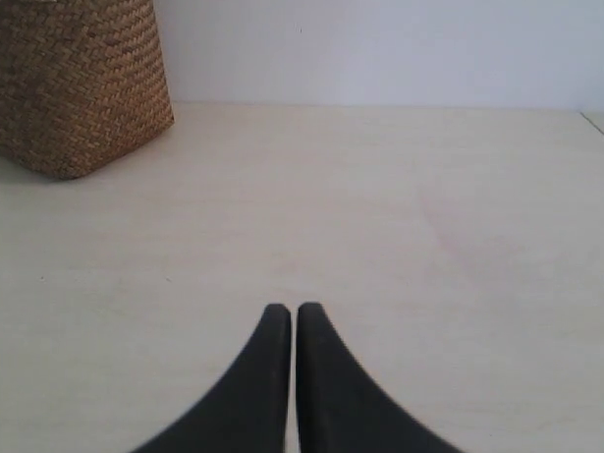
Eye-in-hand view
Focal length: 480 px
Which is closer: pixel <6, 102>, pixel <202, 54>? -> pixel <6, 102>
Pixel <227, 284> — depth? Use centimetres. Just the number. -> 38.2
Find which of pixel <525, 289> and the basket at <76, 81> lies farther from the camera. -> basket at <76, 81>
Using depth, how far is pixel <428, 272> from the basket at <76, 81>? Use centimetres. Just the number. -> 35.4
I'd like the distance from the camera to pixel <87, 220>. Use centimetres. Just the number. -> 44.8
